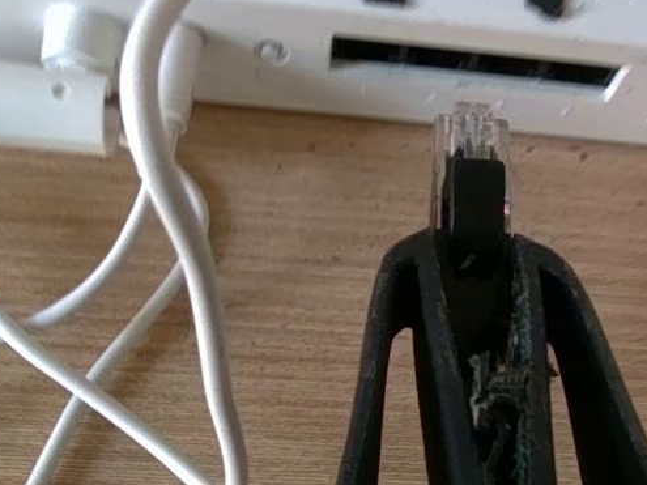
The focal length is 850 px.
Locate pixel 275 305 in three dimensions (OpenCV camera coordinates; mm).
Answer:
(-10, 13, 174)

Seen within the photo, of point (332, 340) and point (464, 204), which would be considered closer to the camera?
point (464, 204)

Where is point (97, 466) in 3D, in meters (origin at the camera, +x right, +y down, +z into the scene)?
(-0.042, 0.042, 0.160)

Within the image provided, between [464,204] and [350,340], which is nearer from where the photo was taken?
[464,204]

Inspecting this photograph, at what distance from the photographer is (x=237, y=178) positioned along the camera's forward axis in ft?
0.61

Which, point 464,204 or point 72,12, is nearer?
point 464,204

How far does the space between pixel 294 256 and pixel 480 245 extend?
2.69 inches

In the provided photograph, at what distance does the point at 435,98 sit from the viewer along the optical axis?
7.19 inches

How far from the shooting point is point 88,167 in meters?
0.19

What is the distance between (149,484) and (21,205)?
6.4 cm

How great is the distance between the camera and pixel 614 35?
161 mm

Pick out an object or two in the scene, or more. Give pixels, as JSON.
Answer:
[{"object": "ethernet cable", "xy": [472, 196]}, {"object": "white cord", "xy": [178, 247]}]

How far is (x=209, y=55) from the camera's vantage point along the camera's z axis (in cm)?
17.6

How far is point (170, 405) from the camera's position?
165 millimetres

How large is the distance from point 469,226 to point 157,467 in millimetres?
81

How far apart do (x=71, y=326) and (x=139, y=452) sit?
0.095 feet

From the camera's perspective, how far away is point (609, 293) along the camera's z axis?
17.7cm

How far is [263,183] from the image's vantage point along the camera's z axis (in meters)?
0.18
